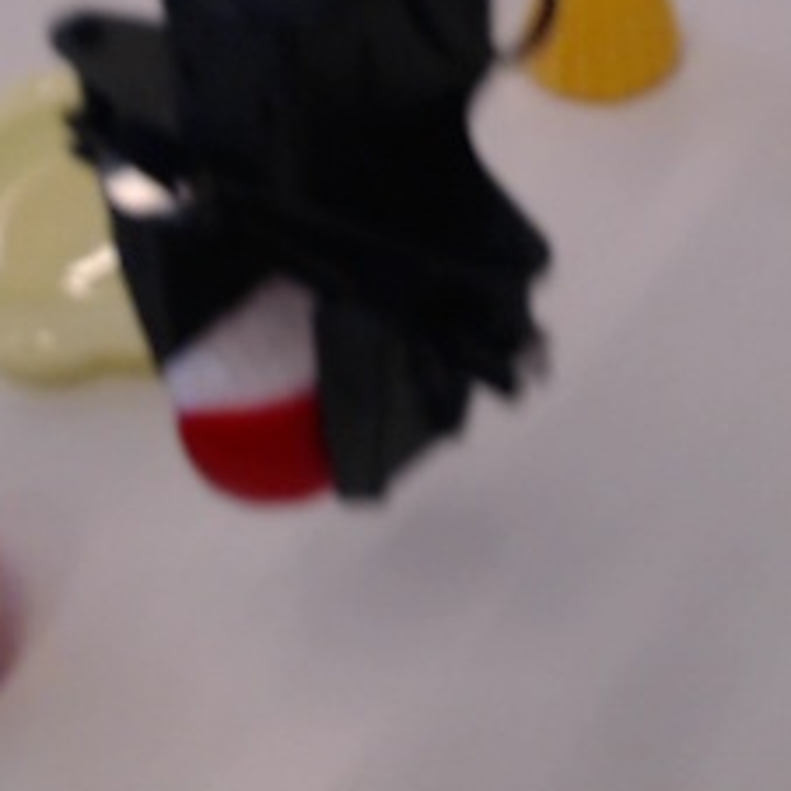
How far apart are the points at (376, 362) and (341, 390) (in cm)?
1.3
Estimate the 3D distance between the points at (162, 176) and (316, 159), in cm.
4.4
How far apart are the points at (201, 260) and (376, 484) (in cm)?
5.3
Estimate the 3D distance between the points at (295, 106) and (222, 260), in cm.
6.6
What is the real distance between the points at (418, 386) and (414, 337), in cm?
1.1
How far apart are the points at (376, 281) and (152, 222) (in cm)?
4.5
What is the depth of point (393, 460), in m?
0.355
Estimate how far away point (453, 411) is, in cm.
37.1
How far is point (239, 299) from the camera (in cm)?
38.5
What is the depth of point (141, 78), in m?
0.349
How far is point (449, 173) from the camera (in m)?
0.333
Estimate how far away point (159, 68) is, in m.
0.351
